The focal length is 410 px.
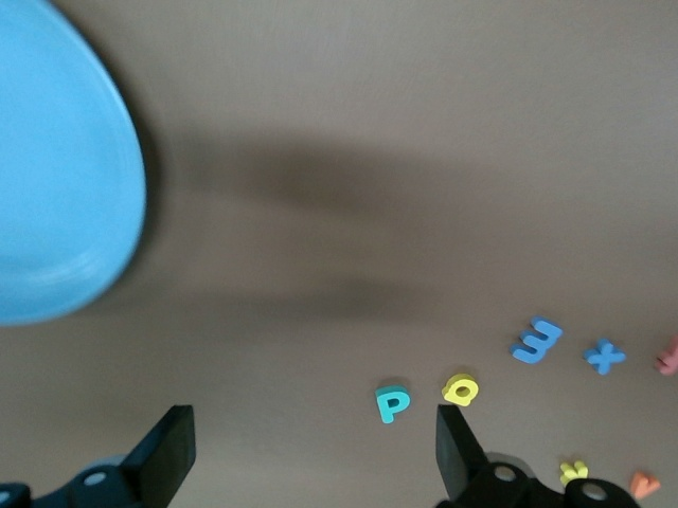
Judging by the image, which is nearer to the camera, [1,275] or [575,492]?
[575,492]

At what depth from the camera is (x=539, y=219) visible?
273 millimetres

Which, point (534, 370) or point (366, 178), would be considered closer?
point (366, 178)

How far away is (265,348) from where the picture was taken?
0.300 metres

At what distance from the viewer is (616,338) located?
1.044ft

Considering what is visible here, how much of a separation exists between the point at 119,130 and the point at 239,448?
0.848ft

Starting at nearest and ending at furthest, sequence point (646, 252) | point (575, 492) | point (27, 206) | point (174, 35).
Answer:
point (575, 492)
point (174, 35)
point (27, 206)
point (646, 252)

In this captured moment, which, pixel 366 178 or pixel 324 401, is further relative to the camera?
pixel 324 401

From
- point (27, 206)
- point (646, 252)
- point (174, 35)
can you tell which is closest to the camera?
point (174, 35)

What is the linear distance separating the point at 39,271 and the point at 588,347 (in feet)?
1.290

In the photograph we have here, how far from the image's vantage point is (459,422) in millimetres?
132

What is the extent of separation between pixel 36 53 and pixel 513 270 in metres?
0.309

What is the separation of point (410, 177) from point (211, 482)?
30.5 centimetres

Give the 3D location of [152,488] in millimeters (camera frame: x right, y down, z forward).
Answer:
(-55, 66, 117)

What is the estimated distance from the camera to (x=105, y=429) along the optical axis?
32.0 centimetres

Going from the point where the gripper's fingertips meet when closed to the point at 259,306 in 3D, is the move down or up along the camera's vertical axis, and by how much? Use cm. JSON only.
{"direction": "up", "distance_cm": 2.9}

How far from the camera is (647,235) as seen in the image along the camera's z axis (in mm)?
283

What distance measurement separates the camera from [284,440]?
0.338 m

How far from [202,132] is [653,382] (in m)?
0.397

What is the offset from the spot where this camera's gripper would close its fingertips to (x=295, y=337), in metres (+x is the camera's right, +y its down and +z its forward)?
(-0.024, -0.005, 0.133)

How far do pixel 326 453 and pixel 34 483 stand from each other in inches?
9.51

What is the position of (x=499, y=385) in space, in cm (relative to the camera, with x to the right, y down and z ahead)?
(12.7, 10.3, 32.9)

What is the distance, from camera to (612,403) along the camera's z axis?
347 mm

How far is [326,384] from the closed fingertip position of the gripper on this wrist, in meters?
0.157

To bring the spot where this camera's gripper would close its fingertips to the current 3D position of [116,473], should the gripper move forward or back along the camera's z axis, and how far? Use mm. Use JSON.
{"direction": "back", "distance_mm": 59}

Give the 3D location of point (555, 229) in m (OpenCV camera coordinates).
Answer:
(0.144, -0.020, 0.276)

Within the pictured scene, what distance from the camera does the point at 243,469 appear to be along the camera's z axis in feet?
1.143
